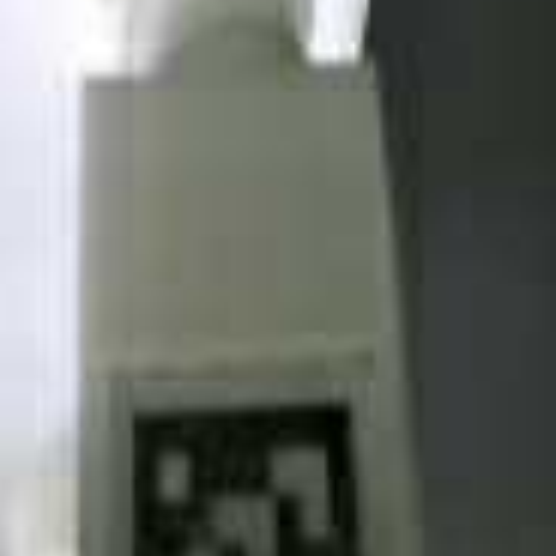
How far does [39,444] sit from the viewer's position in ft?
0.784

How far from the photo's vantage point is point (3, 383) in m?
0.233

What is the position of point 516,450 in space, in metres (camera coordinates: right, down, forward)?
(0.064, 0.026, 0.266)

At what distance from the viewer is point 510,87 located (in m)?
0.237

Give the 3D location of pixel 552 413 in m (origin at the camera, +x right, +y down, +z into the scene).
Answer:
(0.073, 0.021, 0.265)

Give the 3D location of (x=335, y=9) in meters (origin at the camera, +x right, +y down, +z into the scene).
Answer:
(0.013, -0.034, 0.217)

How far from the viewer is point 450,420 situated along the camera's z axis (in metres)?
0.260

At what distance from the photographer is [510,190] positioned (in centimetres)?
24.4

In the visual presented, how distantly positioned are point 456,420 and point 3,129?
126 millimetres

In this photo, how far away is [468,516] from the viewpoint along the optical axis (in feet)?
0.885

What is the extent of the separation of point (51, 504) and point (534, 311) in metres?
0.129

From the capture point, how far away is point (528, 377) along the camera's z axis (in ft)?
0.855

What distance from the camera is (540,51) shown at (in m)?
0.236

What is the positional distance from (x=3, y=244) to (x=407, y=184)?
99 millimetres

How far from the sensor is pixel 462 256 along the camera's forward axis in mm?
247
